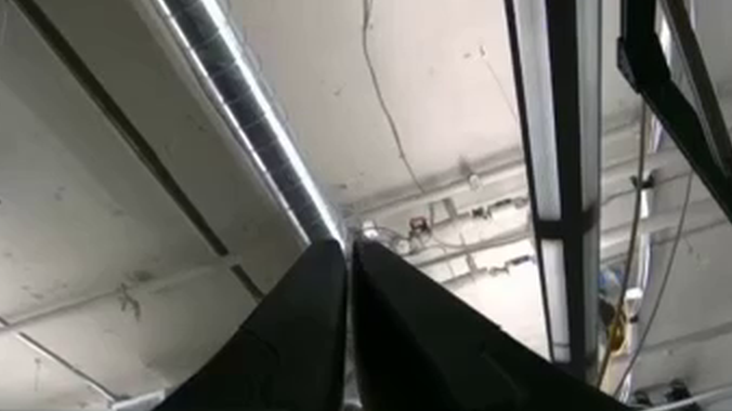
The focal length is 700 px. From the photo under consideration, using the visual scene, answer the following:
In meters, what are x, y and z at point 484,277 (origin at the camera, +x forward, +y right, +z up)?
(3.362, 0.529, -0.326)

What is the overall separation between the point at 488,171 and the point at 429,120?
0.389m

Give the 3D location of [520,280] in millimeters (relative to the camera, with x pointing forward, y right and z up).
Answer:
(3409, 704, -338)

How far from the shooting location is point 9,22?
198.0cm

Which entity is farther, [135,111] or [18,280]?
[18,280]

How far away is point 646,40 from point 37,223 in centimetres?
245.1

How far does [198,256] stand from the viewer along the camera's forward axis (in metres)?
3.001

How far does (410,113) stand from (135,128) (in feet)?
3.201

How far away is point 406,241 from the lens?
309.0 cm

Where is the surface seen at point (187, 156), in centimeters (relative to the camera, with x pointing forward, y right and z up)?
(252.9, -66.3, 18.1)

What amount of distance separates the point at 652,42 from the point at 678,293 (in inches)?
127.81

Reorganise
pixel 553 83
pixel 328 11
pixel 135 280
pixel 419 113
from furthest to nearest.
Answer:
pixel 135 280
pixel 419 113
pixel 328 11
pixel 553 83

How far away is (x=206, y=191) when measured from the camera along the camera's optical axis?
269.6cm

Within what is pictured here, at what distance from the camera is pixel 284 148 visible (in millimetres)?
2313

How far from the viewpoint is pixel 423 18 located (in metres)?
2.208

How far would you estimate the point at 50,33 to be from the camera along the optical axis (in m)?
2.031

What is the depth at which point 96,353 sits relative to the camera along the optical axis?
135.96 inches

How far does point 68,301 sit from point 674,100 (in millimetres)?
2873

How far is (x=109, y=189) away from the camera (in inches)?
102.01

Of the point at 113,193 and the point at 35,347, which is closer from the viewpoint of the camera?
the point at 113,193

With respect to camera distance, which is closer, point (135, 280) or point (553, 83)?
point (553, 83)

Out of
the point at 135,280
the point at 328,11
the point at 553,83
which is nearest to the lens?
the point at 553,83

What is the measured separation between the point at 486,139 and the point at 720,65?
872mm
